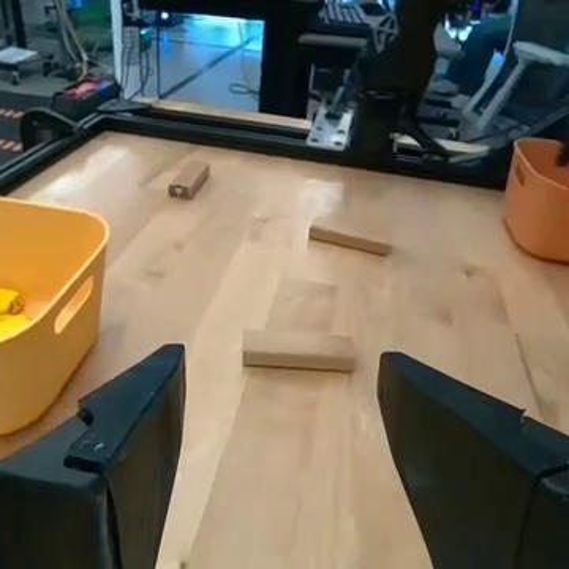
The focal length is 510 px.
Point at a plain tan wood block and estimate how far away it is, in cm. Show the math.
Location: (297, 350)
Endpoints: (244, 346), (355, 354)
Span in pixels = sqrt((355 - 244)**2 + (354 - 346)**2) = 111 px
Actual span ~ 7.5 cm
Depth = focal length * actual span / span in pixels = 510 * 7.5 / 111 = 34.5 cm
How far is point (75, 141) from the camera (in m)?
0.644
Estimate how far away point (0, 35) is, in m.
4.170
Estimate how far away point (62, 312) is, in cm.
28.7
